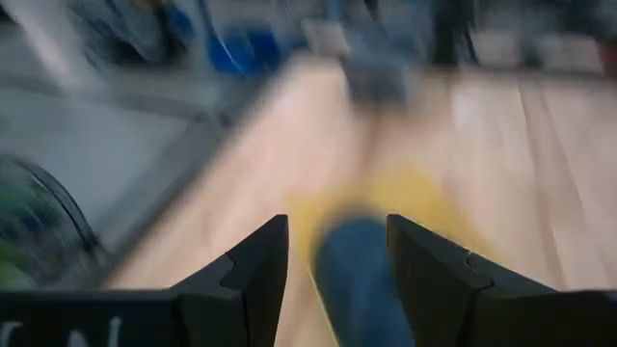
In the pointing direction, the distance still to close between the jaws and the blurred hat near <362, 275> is 0.163 m.
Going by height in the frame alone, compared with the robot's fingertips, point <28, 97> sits higher.
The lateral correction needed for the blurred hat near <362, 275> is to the right.
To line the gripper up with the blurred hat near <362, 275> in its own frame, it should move 0.040 m right and 0.144 m down.
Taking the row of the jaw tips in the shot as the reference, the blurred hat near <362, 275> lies below it.
